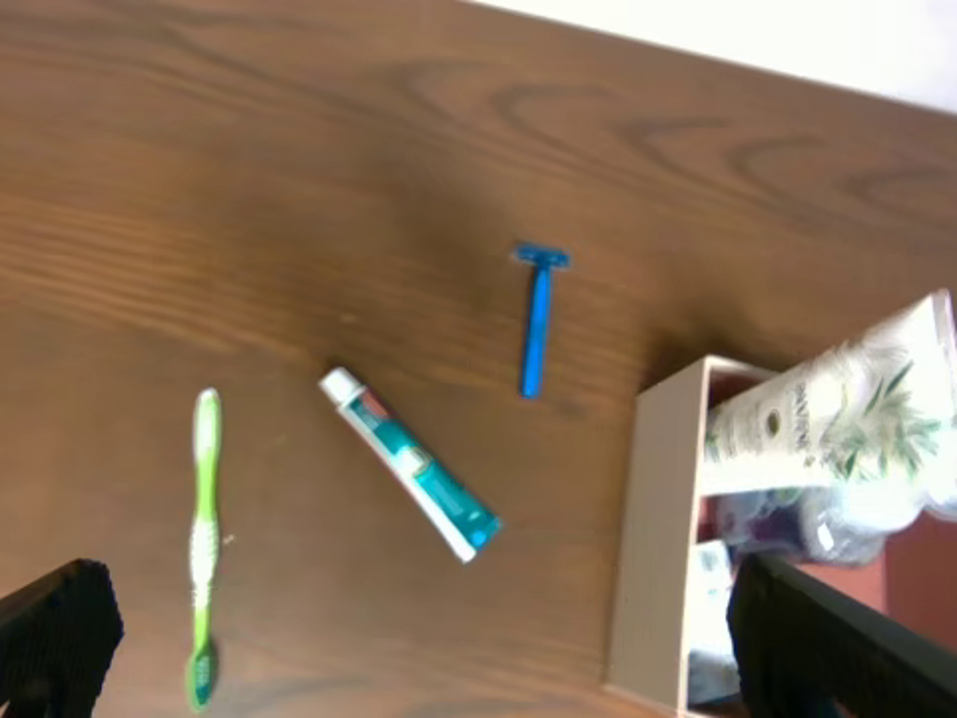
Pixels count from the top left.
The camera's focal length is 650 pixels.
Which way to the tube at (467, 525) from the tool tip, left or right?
Pretty sure it's right.
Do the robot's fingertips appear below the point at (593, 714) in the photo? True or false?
False.
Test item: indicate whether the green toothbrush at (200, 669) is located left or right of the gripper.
I'm going with left.
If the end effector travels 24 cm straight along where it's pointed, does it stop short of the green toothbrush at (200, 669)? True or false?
False
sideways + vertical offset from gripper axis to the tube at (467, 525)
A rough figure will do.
To center the tube at (467, 525) on the tool axis, the gripper moves 0.04 m to the right and 0.20 m down.
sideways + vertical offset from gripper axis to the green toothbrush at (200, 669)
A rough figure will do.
Move the gripper 0.12 m to the left and 0.25 m down.
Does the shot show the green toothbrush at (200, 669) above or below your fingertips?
The green toothbrush at (200, 669) appears below the fingertips in the shot.
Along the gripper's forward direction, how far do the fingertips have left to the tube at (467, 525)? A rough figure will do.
0.24 m more.
